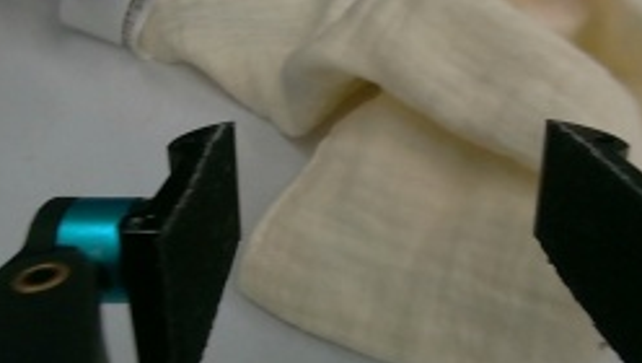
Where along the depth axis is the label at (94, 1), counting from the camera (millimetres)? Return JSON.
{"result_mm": 240}
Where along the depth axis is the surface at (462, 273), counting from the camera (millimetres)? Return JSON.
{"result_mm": 172}
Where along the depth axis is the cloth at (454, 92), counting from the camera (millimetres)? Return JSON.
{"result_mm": 158}
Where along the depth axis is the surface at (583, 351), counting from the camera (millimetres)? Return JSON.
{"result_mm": 157}
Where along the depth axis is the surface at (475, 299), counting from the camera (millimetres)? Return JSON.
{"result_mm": 166}
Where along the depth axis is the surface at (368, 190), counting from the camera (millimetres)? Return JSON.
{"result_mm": 186}
